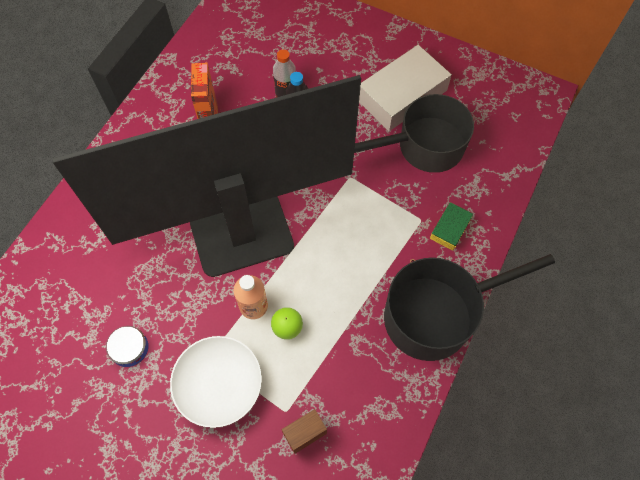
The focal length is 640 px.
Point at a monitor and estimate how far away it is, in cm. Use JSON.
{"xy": [221, 174], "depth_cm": 124.4}
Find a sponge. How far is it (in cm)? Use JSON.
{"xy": [451, 226], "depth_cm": 148.8}
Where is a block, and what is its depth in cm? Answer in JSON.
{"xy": [304, 431], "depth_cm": 126.2}
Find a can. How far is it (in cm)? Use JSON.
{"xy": [127, 346], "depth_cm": 136.6}
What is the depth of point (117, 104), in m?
2.65
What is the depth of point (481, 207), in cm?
154.7
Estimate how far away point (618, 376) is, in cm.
231.7
